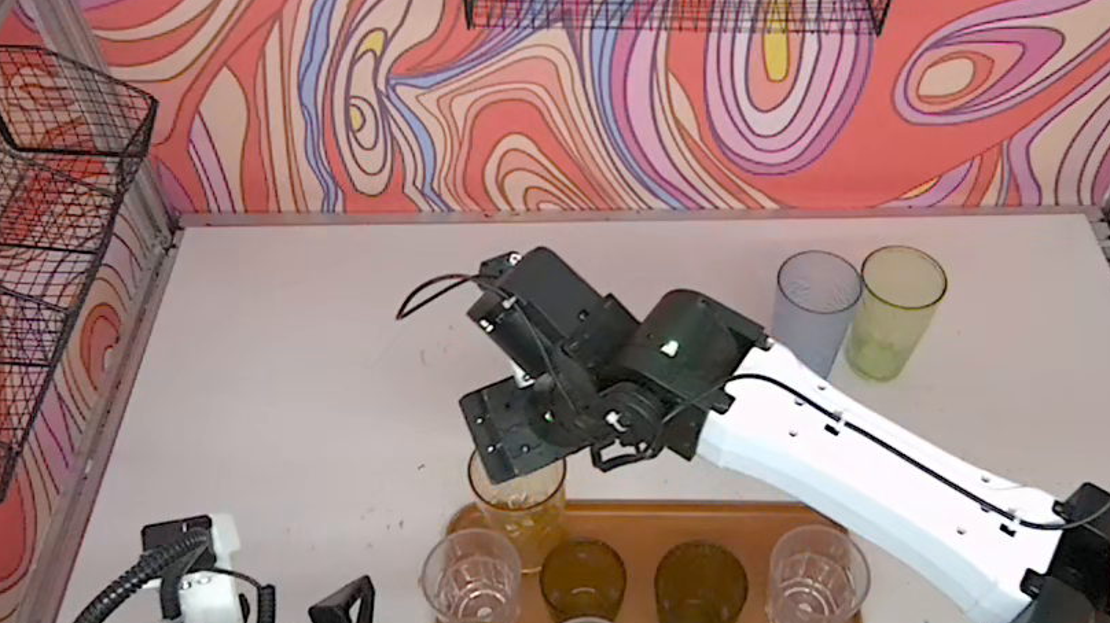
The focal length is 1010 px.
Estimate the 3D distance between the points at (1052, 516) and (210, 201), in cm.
106.4
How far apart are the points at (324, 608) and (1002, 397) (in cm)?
76.2
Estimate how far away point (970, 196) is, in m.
1.263
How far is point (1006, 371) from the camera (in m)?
1.087
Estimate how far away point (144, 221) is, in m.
1.227
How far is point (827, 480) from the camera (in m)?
0.520
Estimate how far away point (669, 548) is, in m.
0.849
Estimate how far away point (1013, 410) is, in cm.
105.5
